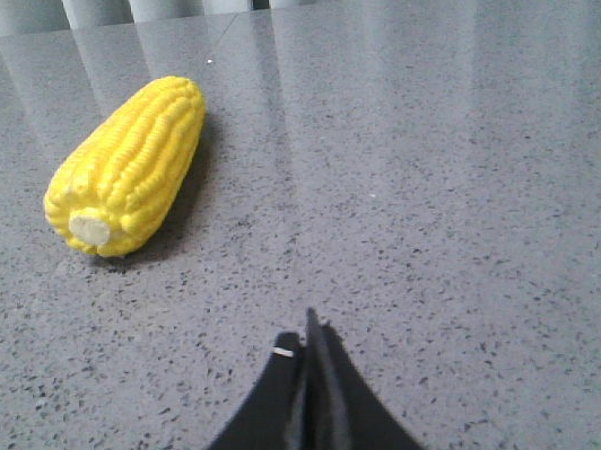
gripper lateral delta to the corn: Left 8 centimeters
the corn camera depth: 23 centimeters
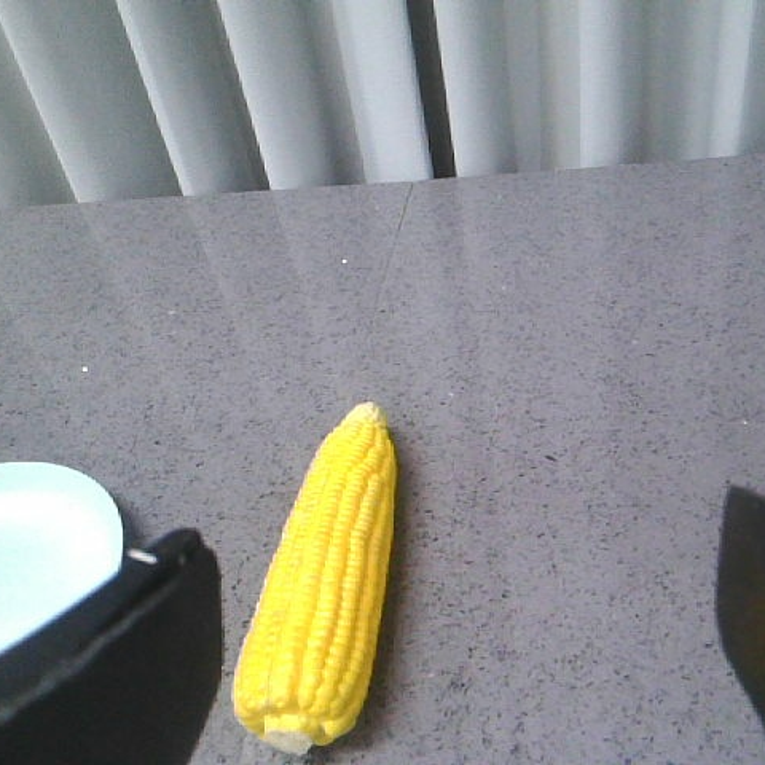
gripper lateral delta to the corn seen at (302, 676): Left 6 centimeters
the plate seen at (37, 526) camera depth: 41 centimeters
